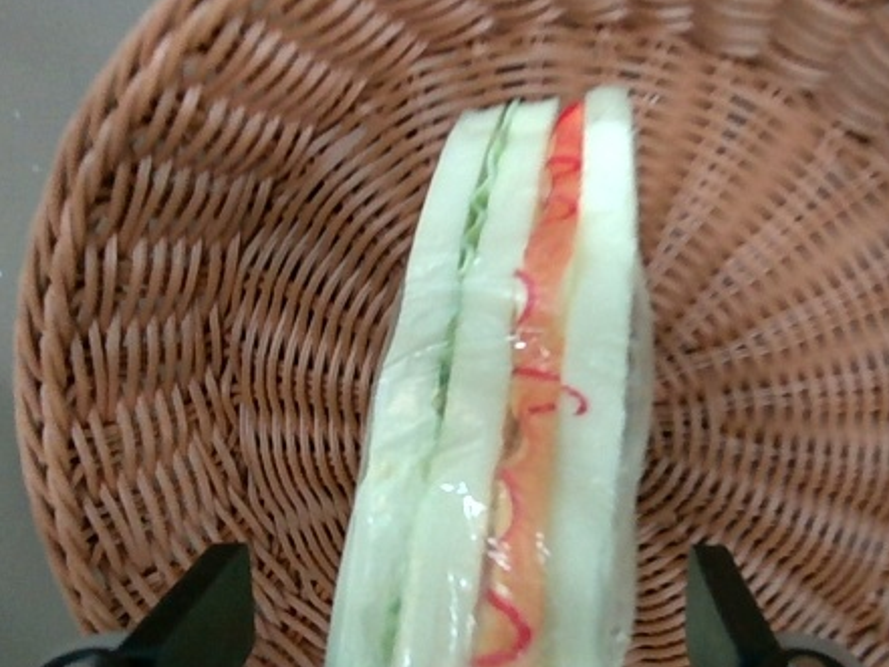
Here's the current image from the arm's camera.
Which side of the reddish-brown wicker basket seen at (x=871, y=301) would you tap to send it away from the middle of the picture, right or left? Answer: Left.
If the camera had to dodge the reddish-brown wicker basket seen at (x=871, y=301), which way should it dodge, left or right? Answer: Left.
